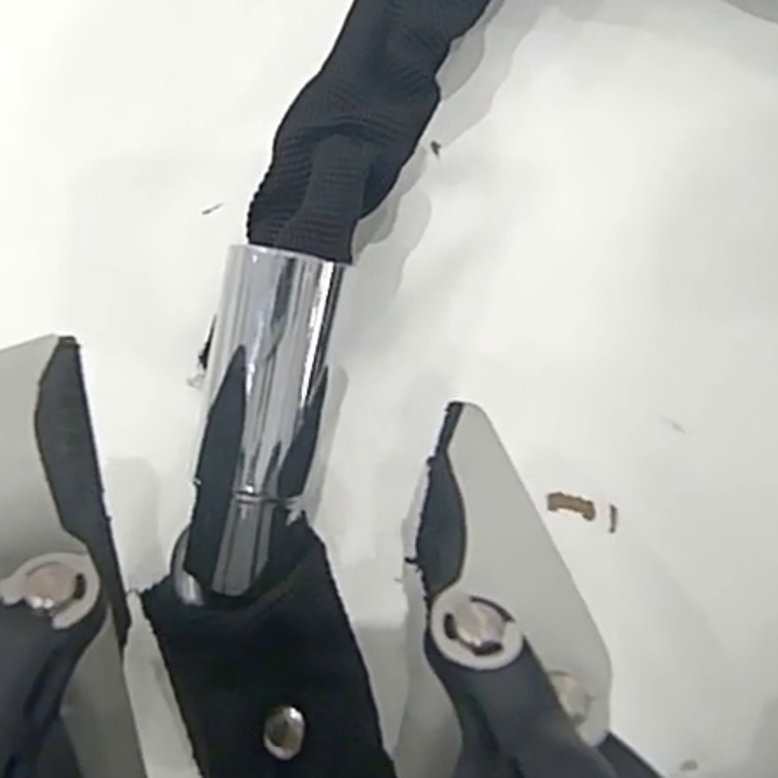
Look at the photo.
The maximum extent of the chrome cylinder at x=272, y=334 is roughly 5.0 centimetres.
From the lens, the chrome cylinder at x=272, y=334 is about 11.5 centimetres away.
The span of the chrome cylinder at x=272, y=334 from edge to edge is 1.6 centimetres.
